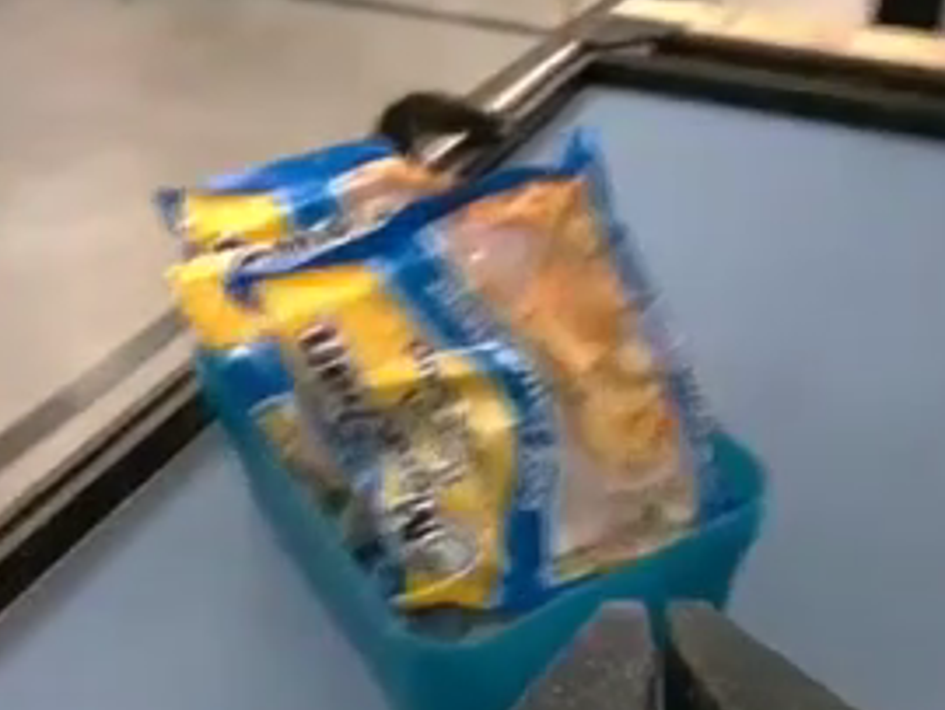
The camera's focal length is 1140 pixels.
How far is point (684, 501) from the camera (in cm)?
34.5
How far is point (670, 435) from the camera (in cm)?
34.2
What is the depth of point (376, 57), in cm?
311.5
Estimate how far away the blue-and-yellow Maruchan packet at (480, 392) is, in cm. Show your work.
Real size ≈ 10.5 cm
Edge pixels: (334, 454), (659, 317)
Size in the image = √((659 - 334)² + (454 - 317)²) = 353 px
Distance from the camera = focal length · real size / size in the image = 1140 · 10.5 / 353 = 33.9 cm
